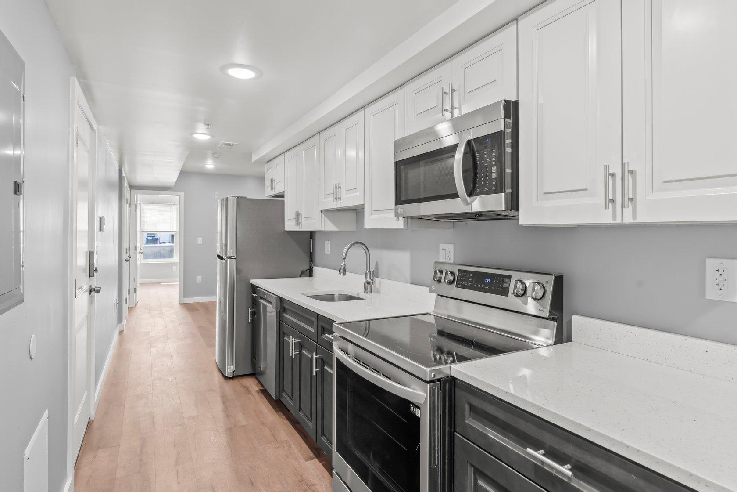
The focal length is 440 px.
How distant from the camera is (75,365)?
2.47 meters

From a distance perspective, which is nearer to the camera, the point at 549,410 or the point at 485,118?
the point at 549,410

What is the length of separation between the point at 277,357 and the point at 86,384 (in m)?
1.22

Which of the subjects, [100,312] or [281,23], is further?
[100,312]

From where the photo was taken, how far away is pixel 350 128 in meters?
2.95

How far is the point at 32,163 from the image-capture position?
5.14ft

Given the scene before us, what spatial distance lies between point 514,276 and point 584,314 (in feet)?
1.01

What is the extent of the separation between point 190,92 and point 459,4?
1.94m

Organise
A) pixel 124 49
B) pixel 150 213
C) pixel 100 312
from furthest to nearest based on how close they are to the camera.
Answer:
pixel 150 213 → pixel 100 312 → pixel 124 49

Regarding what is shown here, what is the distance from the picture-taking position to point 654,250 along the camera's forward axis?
1.47 m

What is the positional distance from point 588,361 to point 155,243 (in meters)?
11.4

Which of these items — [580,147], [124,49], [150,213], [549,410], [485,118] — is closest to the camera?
[549,410]

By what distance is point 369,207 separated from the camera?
2708 millimetres

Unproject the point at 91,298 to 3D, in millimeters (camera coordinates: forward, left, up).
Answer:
(3147, 1912, -359)

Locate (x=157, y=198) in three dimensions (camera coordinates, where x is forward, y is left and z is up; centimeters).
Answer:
(1067, 502, 115)

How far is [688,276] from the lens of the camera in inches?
54.1

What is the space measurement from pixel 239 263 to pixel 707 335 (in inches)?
137

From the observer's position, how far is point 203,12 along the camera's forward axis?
1.87m

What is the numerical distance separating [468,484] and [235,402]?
252 centimetres

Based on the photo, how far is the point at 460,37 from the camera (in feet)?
5.95

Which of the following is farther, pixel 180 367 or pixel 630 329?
pixel 180 367

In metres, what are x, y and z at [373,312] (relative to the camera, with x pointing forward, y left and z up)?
(2.42, -0.03, -0.36)

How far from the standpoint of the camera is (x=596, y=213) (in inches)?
53.1
